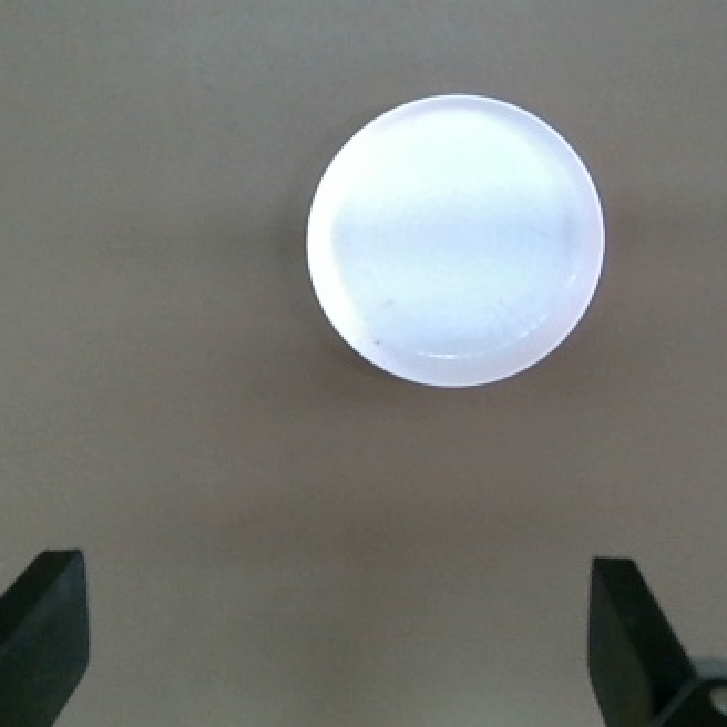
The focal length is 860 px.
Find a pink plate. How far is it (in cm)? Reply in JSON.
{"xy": [455, 240], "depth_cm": 54.5}
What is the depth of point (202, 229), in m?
0.548
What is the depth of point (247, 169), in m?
0.540
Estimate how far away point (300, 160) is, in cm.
53.9
